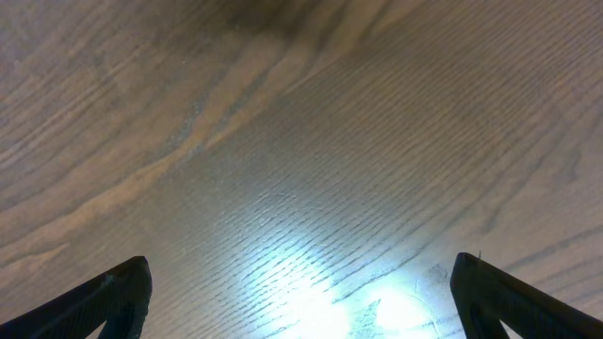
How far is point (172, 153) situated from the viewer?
238 mm

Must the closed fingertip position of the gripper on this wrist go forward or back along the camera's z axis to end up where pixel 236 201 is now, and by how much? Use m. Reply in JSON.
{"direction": "forward", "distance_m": 0.147}

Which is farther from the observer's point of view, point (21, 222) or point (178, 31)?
point (21, 222)

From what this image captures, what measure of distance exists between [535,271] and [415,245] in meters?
0.102

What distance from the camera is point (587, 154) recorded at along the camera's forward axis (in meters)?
0.233

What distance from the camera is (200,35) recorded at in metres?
0.225

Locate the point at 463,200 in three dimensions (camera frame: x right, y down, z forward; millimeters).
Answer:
(129, 25, 239)

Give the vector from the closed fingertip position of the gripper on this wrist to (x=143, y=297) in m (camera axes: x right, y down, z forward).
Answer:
(-0.047, 0.004, -0.003)

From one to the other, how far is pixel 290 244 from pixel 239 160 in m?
0.078

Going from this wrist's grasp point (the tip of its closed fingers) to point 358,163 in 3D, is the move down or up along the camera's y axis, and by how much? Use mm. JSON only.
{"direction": "up", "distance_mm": 39}

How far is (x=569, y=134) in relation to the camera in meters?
0.231

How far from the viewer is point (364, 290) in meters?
0.252

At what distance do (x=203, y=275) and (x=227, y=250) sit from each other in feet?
0.101

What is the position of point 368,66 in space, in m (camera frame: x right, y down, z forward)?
(0.052, -0.076, 0.226)

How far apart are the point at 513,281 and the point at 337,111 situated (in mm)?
174

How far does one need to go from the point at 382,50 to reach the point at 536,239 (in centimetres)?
19.5

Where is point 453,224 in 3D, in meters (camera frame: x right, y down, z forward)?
(0.123, 0.045, 0.242)

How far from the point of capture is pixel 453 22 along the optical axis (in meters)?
0.221

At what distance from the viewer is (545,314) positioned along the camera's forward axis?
0.200 feet

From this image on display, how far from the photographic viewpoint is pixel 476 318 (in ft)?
0.275

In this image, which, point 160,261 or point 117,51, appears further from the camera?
point 160,261

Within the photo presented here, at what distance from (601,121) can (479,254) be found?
0.442 feet

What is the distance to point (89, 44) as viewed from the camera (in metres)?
0.227

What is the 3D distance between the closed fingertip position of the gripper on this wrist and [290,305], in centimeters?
17.9

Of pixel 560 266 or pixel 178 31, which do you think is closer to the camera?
pixel 178 31
